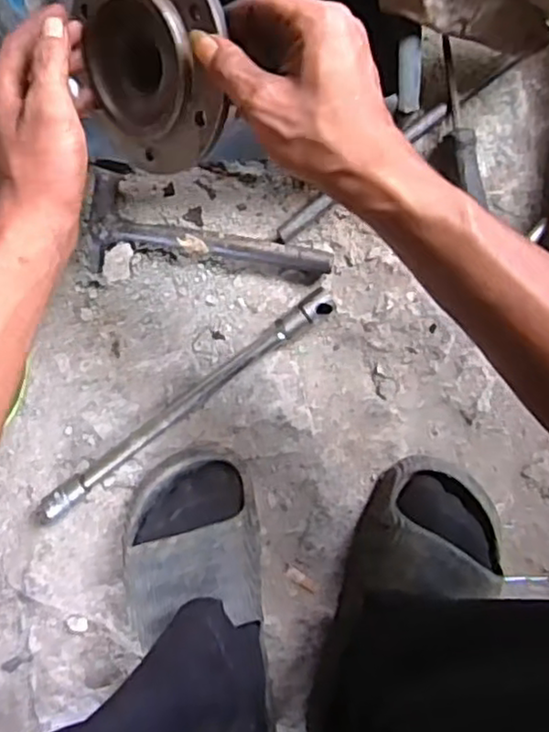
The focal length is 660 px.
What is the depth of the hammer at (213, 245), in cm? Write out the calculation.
Opposite edges: (92, 183), (330, 274)
Actual span parallel to the image plane ~ 21.7 cm
Span in the image = sqrt((330 - 92)**2 + (274 - 183)**2) = 255 px
Depth = focal length * actual span / span in the image = 660 * 21.7 / 255 = 56.2 cm
